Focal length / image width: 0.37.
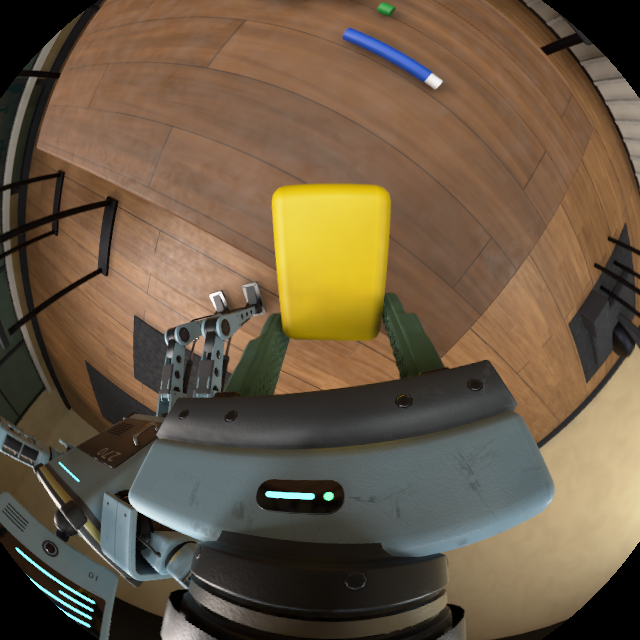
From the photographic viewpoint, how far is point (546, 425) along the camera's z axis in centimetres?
197.9

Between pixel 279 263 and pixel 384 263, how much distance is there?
54mm

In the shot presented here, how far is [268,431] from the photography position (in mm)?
57

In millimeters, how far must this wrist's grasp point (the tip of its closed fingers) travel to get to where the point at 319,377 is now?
1456

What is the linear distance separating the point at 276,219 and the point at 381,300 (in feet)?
0.228

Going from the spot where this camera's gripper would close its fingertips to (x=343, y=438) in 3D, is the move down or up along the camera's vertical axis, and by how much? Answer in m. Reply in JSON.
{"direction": "down", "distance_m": 0.030}

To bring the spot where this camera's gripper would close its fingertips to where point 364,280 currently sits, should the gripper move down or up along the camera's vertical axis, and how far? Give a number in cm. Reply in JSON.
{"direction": "up", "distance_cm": 1.8}

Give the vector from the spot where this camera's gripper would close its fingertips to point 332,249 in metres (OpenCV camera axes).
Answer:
(-0.002, -0.032, -0.042)

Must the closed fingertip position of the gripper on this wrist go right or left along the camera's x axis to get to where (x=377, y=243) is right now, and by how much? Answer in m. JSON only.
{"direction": "right", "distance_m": 0.019}

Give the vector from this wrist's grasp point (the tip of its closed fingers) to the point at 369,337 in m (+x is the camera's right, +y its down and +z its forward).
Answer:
(0.021, 0.013, -0.017)

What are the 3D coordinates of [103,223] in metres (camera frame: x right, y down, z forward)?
(-1.479, -0.659, 1.015)

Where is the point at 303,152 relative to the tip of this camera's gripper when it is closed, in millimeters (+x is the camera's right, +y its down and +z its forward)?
(-32, -238, 125)

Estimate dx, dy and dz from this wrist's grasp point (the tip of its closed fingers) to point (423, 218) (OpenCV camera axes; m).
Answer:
(0.151, -0.154, 0.161)

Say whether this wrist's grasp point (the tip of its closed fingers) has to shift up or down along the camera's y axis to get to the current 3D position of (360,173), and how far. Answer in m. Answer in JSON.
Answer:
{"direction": "up", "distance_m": 0.208}

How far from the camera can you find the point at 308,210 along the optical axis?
10.1 centimetres

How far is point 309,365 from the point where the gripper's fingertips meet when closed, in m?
1.388

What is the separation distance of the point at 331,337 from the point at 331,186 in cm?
8.3

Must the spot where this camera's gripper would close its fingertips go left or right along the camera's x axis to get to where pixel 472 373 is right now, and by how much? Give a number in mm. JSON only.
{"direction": "right", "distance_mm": 35}

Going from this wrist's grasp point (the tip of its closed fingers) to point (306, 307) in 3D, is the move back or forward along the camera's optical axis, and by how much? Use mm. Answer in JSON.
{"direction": "back", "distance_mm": 25}

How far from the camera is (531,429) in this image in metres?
1.984
